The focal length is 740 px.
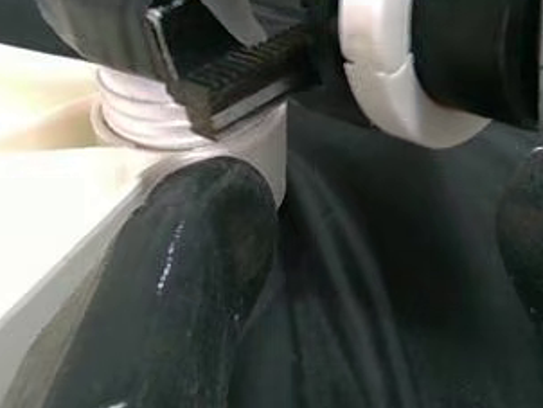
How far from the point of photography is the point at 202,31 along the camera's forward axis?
13.3cm

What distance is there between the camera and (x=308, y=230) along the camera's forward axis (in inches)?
7.88

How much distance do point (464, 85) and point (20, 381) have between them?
7.7cm

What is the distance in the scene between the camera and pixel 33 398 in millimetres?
62

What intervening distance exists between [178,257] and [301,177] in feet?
0.487

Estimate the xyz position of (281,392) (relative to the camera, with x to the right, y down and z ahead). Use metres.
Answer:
(0.002, 0.040, 0.161)

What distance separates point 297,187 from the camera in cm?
21.4

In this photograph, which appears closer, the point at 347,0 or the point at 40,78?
the point at 347,0

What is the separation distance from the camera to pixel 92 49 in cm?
14.6

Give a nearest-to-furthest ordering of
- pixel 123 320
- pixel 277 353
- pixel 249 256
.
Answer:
pixel 123 320 → pixel 249 256 → pixel 277 353

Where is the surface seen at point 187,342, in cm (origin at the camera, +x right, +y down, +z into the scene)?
(-0.7, 1.2, 6.4)

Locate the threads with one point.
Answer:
(157, 108)

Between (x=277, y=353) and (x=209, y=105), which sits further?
(x=277, y=353)

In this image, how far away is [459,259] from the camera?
0.192 m

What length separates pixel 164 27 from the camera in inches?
5.00

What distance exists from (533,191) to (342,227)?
4.38 inches

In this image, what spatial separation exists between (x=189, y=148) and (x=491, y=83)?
7.5 cm

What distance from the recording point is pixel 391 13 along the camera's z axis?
0.110 m
